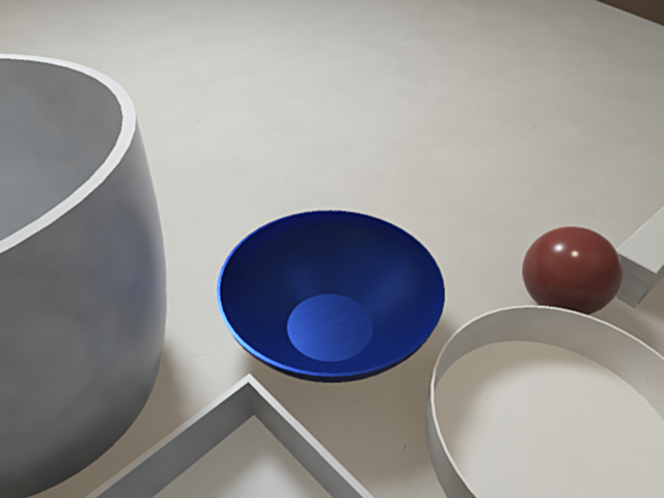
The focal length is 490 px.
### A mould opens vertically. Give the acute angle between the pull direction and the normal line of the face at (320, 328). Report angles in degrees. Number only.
0

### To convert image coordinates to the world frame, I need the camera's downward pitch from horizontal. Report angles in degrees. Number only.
42

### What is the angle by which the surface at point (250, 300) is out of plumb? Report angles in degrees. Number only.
45

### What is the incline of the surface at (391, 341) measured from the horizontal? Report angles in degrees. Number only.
40

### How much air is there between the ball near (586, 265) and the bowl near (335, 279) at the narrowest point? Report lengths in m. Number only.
0.062

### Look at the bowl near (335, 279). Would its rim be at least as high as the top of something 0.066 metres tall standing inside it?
No.

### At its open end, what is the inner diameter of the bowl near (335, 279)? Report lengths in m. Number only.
0.124

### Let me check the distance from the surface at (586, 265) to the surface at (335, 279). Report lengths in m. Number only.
0.151

